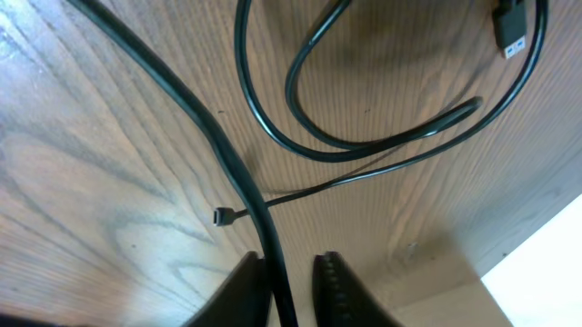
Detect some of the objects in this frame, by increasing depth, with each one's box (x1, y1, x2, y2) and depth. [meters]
- black USB cable: [215, 0, 548, 225], 0.159 m
- thick black cable: [234, 0, 548, 219], 0.169 m

